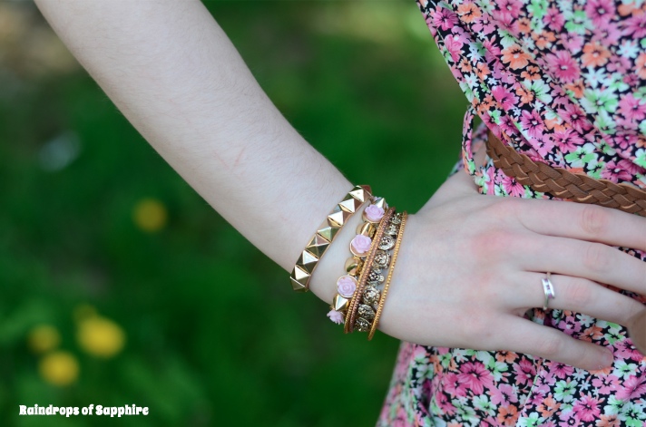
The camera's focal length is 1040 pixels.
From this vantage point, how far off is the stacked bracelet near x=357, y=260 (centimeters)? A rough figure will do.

about 49 cm

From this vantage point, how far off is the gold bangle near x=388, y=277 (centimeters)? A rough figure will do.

about 49 cm

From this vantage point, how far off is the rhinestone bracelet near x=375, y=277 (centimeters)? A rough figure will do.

about 49 cm

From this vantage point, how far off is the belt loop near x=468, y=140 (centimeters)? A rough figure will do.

about 52 cm

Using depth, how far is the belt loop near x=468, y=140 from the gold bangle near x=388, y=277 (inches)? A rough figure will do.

about 3 in

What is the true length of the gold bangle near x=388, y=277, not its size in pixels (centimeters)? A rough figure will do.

about 6 cm

